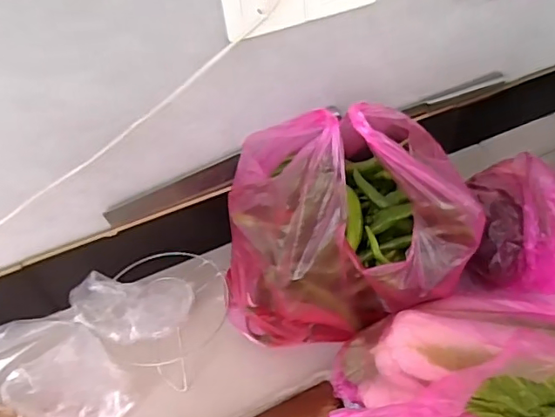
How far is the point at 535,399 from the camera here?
45.0cm

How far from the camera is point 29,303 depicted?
694mm

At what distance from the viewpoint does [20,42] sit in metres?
0.515

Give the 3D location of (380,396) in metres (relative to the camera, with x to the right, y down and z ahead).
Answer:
(0.100, 0.183, 0.499)

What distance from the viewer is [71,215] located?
63.1cm

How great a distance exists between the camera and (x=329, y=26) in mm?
609

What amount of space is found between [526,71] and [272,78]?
415mm

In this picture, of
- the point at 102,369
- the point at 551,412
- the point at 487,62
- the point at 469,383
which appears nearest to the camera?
the point at 469,383

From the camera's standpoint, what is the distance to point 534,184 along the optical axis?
587 millimetres

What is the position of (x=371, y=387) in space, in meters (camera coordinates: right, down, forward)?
(0.093, 0.177, 0.507)

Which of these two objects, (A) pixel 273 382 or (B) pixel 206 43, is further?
(A) pixel 273 382

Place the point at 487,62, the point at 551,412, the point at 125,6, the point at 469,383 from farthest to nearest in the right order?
the point at 487,62 > the point at 125,6 > the point at 551,412 > the point at 469,383

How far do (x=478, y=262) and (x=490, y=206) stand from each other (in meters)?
0.068

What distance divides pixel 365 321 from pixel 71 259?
0.364 meters

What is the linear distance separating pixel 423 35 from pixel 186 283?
420mm

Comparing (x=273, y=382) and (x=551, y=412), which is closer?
(x=551, y=412)

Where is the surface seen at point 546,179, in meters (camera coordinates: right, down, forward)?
(0.310, -0.034, 0.592)

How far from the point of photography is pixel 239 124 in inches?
25.25

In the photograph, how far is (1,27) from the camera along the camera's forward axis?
0.501 metres

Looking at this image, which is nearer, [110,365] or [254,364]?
[110,365]

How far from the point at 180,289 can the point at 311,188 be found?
241mm

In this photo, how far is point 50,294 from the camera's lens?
69.6 centimetres

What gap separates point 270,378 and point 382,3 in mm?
468
